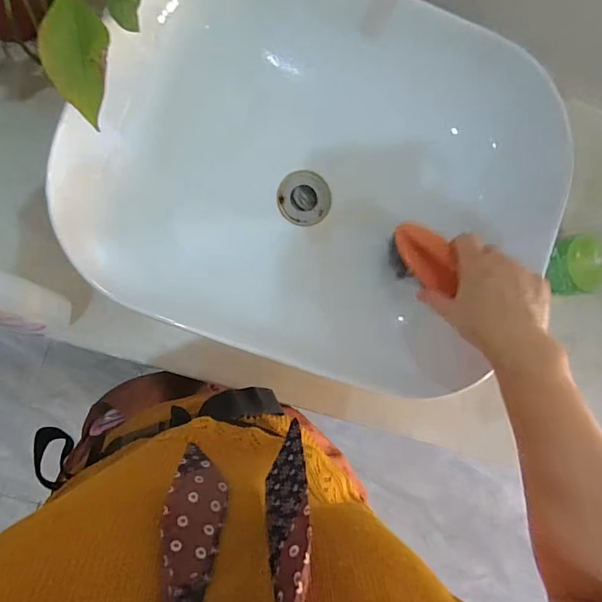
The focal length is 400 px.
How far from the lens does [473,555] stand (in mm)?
1291

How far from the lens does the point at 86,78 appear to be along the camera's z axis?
329 mm

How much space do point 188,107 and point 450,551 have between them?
4.839 ft

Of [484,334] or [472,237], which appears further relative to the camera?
[472,237]

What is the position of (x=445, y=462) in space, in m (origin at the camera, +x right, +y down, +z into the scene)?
(0.453, 0.517, 1.341)

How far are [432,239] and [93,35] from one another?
14.45 inches

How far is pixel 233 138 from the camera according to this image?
466 mm

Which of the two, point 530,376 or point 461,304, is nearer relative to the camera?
point 530,376

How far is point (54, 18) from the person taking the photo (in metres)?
0.296

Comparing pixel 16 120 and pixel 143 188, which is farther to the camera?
pixel 16 120

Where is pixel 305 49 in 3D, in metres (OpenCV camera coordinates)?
(0.002, -0.279, 0.450)

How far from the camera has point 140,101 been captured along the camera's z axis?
0.393 meters

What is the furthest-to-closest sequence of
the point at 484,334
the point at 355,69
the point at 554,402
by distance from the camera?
the point at 355,69 > the point at 484,334 > the point at 554,402

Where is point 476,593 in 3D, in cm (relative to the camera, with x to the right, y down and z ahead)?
(53.0, 90.1, 129.2)

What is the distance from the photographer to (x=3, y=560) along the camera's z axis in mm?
162

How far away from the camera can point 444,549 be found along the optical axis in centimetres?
133.6

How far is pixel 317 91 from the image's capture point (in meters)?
0.473

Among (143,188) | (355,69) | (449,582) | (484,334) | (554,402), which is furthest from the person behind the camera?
(449,582)

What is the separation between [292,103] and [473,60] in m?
0.192

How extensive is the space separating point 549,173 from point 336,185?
221 millimetres

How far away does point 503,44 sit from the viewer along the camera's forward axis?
1.384ft

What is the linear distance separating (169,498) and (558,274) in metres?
0.565
